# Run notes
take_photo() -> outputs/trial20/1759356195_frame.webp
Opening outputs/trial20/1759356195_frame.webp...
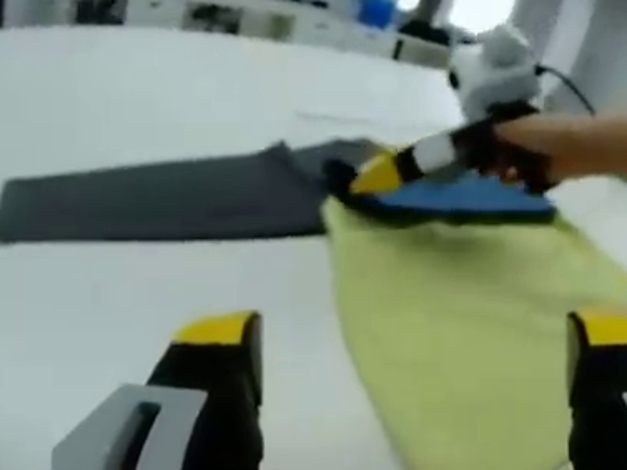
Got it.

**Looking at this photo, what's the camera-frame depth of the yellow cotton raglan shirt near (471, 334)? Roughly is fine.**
About 23 cm.

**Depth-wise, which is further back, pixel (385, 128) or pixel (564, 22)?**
Pixel (564, 22).

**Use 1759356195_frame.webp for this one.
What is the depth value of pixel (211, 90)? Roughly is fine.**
About 52 cm.

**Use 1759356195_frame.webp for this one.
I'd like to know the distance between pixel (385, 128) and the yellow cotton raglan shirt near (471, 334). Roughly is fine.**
About 39 cm.

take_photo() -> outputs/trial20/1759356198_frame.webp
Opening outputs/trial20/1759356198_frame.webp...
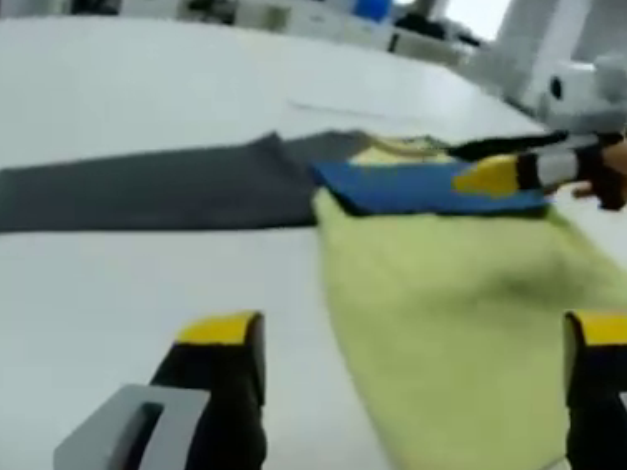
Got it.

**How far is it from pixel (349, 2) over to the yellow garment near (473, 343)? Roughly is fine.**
About 292 cm.

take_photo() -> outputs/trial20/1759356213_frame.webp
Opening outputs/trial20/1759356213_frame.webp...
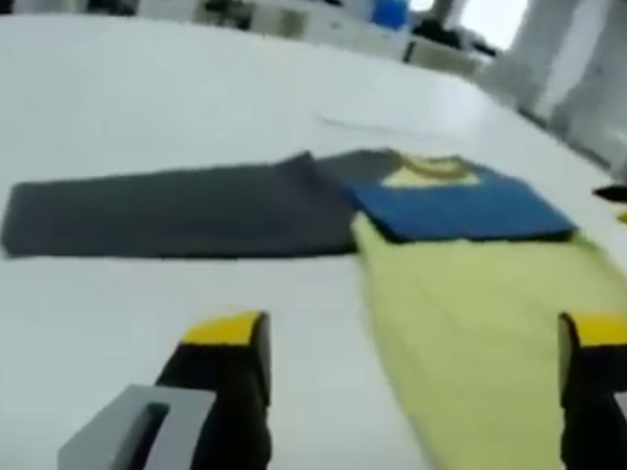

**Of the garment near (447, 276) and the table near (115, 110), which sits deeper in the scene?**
The table.

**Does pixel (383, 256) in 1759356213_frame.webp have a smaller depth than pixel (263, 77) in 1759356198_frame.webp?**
Yes.

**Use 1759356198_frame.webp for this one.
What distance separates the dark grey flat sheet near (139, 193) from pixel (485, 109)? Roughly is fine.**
About 82 cm.

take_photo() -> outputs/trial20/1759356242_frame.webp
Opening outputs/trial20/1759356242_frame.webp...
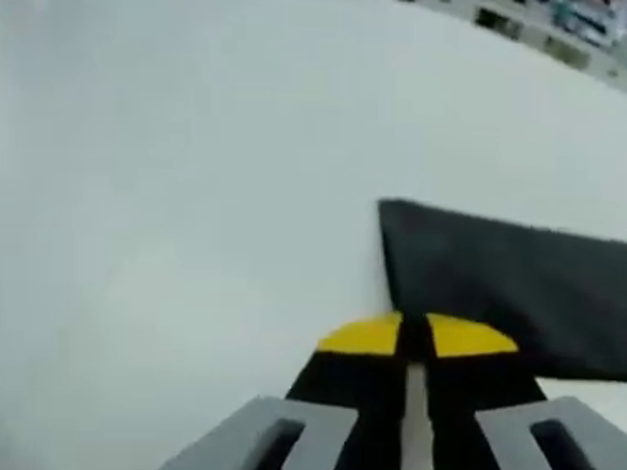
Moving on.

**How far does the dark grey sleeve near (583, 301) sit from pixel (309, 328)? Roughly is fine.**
About 14 cm.

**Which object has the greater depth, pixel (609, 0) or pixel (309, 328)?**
Pixel (609, 0).

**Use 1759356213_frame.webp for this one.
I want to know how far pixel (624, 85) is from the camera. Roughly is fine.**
About 287 cm.

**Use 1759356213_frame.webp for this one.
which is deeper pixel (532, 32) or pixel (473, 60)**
Pixel (532, 32).

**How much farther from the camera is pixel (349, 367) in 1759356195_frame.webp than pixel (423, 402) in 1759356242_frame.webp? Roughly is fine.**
9 cm.

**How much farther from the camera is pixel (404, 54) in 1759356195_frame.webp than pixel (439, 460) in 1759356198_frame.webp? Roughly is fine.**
256 cm.

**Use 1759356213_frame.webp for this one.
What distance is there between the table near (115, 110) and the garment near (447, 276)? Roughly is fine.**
About 43 cm.

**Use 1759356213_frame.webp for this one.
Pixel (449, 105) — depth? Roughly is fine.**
About 77 cm.

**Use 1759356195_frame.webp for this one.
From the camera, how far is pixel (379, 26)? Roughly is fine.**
About 235 cm.

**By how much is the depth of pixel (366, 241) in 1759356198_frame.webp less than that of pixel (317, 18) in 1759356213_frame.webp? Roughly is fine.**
174 cm.

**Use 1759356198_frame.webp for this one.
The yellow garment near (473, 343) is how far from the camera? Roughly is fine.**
About 22 cm.

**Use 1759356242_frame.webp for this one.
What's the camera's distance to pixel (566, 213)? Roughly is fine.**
About 20 cm.

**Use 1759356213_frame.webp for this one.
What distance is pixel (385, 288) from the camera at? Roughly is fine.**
About 26 cm.

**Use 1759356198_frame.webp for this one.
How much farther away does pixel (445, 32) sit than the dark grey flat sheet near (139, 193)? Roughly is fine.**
About 225 cm.

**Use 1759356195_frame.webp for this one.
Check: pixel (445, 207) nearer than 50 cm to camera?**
Yes.

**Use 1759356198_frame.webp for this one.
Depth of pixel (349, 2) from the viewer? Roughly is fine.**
About 241 cm.

